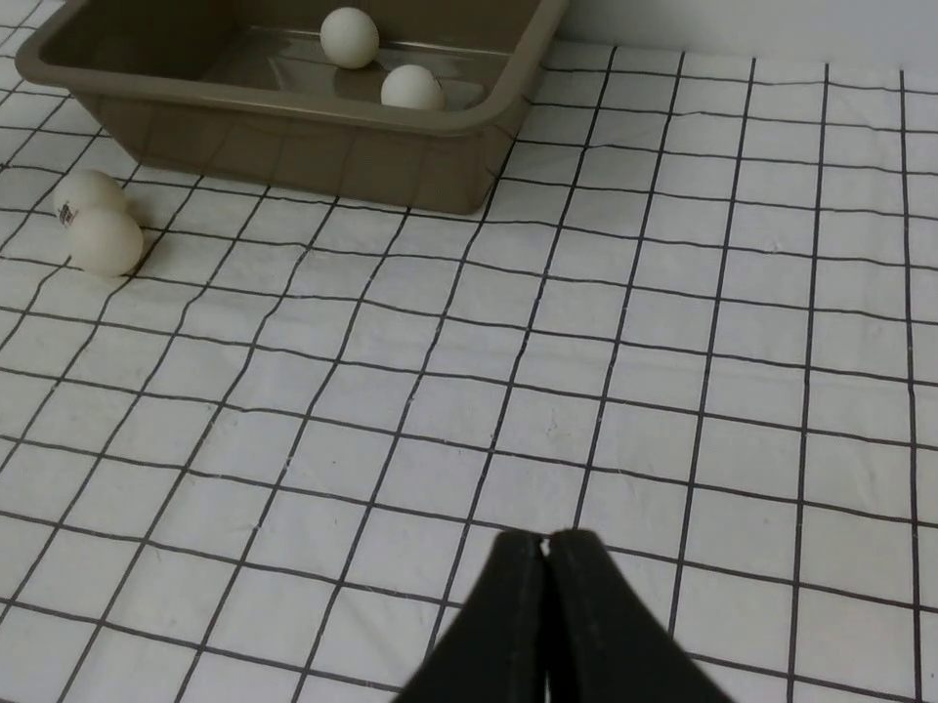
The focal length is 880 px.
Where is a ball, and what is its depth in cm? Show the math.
Pixel: (347, 30)
Edges: (319, 38), (378, 38)
Apparent size = 378 − 319 = 59 px
Actual size ≈ 4.1 cm
Distance = focal length × actual size / apparent size = 880 × 4.1 / 59 = 61.2 cm
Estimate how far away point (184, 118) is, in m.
0.516
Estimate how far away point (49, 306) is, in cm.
51.2
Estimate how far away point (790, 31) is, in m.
0.597
